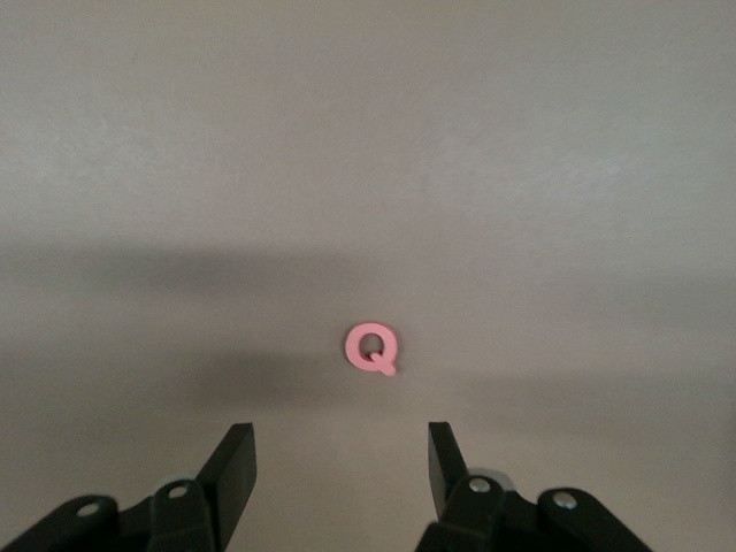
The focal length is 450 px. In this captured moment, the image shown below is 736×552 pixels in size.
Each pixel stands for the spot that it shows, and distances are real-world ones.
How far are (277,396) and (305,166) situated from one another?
15.1cm

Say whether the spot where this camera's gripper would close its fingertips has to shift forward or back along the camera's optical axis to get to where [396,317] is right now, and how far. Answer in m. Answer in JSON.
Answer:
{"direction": "forward", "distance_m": 0.123}

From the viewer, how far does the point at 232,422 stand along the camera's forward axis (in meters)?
0.300

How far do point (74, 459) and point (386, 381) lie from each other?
226 mm

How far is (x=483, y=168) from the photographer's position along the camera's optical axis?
0.897 feet

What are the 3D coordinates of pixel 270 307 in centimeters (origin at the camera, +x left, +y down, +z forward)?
(6.5, 1.9, 28.9)

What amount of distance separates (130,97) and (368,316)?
20.3 centimetres

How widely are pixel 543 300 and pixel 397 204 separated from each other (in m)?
0.111

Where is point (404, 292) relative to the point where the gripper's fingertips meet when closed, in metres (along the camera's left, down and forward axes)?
(-0.032, -0.050, 0.121)

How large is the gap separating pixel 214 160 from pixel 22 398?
21.3 cm

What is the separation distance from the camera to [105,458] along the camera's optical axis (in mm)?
307

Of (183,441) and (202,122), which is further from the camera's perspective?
(183,441)

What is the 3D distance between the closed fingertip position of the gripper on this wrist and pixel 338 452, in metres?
0.148

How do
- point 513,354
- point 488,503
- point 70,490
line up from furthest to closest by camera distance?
point 70,490 → point 513,354 → point 488,503

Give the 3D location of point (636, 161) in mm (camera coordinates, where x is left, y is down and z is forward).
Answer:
(-162, -71, 270)

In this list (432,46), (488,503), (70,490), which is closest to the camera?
(488,503)

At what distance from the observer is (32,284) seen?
29.3 centimetres

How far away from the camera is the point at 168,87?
27.4 cm

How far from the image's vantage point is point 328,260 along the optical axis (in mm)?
284

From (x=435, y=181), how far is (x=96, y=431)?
0.285 meters

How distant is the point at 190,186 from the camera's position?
0.923 ft

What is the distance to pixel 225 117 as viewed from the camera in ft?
0.903

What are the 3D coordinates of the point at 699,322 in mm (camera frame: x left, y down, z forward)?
(-210, 28, 281)

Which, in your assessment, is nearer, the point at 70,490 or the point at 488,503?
the point at 488,503

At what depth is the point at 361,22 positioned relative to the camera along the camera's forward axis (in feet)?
0.871

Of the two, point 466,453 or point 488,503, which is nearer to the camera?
point 488,503

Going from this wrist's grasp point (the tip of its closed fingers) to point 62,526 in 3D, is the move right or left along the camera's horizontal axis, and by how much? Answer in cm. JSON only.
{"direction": "left", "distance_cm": 5.7}
